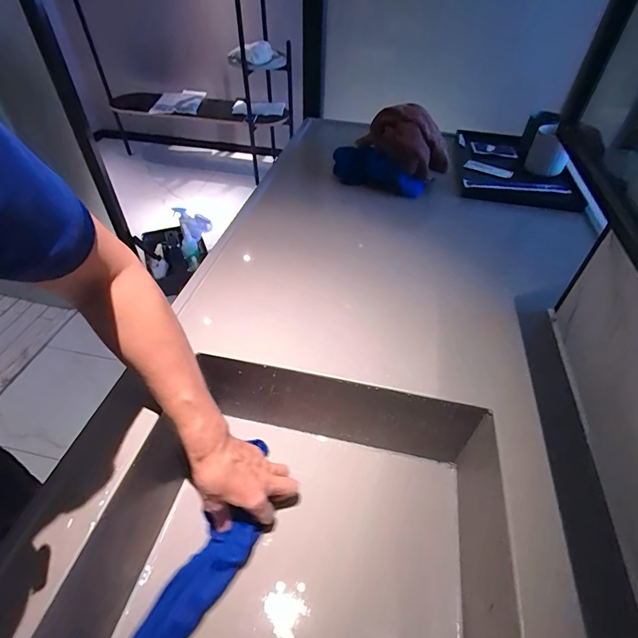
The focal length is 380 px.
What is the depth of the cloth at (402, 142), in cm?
80.9
